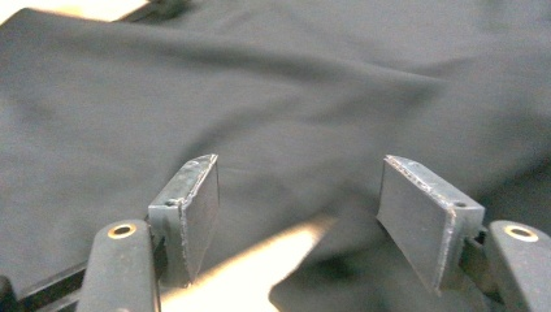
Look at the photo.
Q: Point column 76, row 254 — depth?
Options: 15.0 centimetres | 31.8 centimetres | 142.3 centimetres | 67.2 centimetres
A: 15.0 centimetres
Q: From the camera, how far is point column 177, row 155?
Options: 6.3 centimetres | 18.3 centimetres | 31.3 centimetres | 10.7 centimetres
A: 18.3 centimetres
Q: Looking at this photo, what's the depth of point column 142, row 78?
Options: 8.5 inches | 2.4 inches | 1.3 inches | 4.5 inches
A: 8.5 inches
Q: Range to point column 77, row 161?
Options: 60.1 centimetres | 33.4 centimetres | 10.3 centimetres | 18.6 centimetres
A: 18.6 centimetres
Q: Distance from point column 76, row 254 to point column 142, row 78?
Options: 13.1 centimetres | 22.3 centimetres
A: 13.1 centimetres
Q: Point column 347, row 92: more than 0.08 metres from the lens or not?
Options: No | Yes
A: Yes
